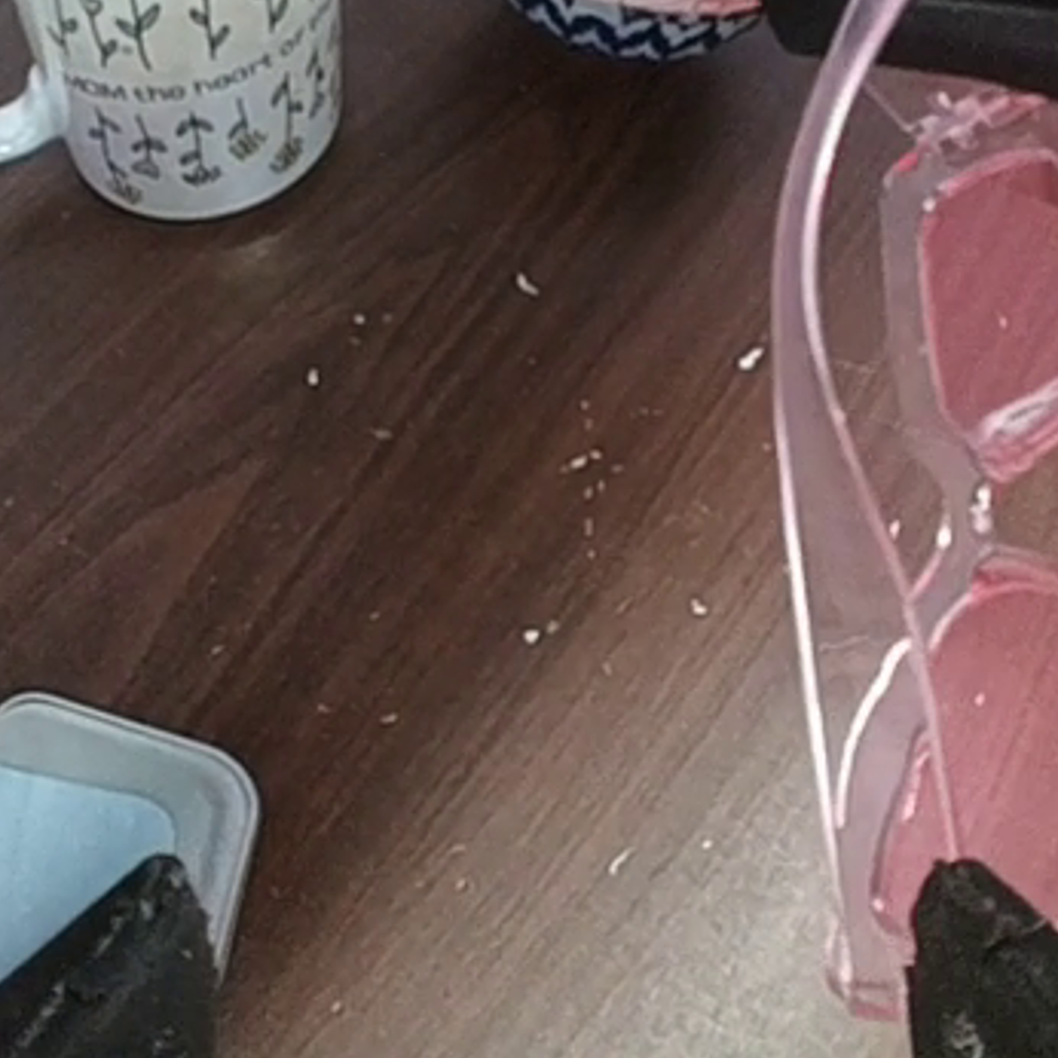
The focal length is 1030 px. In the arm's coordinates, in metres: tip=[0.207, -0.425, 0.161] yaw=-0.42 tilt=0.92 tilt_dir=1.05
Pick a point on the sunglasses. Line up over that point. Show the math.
Sunglasses: pixel (1016, 282)
Spot straight below the gripper: (471, 905)
Error right in the picture ≈ 0.073 m
Error up in the picture ≈ 0.089 m
Picture right, in the arm's axes = (cos(yaw), sin(yaw)) = (cos(-0.42), sin(-0.42)) = (0.913, -0.408)
Picture up, in the arm's axes = (-sin(yaw), cos(yaw)) = (0.408, 0.913)
Move = error right · picture right + error up · picture up = 0.073 · (0.913, -0.408) + 0.089 · (0.408, 0.913) = (0.103, 0.051) m
New position = tip + move = (0.207, -0.425) + (0.103, 0.051) = (0.310, -0.374) m
Length of the move = √(0.103² + 0.051²) = 0.115 m
Lined up before the move (within 0.02 m)? 0.115 ≥ 0.02, so no
